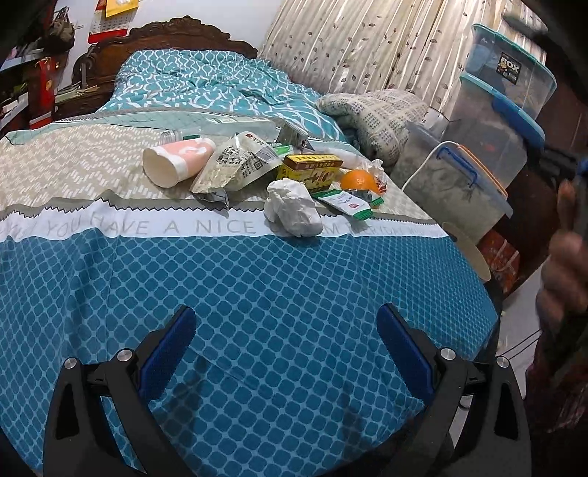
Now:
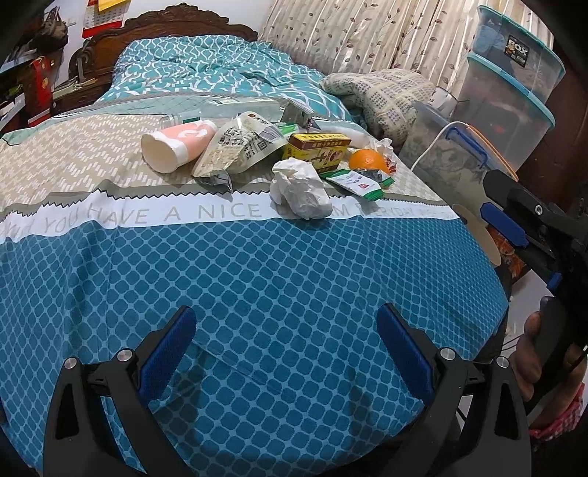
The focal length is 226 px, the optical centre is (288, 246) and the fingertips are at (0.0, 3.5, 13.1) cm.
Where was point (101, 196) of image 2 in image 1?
[103, 205]
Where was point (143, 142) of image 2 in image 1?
[145, 156]
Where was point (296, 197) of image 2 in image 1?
[289, 215]
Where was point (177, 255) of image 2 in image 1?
[176, 266]
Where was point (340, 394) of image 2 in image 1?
[328, 400]
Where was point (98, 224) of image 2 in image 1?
[100, 231]
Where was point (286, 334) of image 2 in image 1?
[277, 343]
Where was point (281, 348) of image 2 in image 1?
[272, 355]
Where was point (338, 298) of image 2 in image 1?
[327, 311]
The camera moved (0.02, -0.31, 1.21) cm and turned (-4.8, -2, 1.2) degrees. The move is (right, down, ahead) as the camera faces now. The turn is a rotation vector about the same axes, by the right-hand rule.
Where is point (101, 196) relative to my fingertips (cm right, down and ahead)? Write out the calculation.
Match in image 1: (103, 205)
Lens distortion: too large to triangulate
Estimated depth ≈ 15.8 cm
Right of the camera ≈ -18.0 cm
Down from the camera ≈ -4.8 cm
Offset = (right, down, depth) − fingertips = (-18.0, -4.8, 15.8) − (0.0, 3.5, 13.1) = (-18.0, -8.3, 2.7) cm
Is that point where the fingertips would close? no
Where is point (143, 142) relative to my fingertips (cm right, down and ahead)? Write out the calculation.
Match in image 1: (145, 156)
Lens distortion: too large to triangulate
Estimated depth ≈ 20.9 cm
Right of the camera ≈ -17.4 cm
Down from the camera ≈ -12.5 cm
Offset = (right, down, depth) − fingertips = (-17.4, -12.5, 20.9) − (0.0, 3.5, 13.1) = (-17.4, -16.0, 7.8) cm
Is that point where the fingertips would close? no
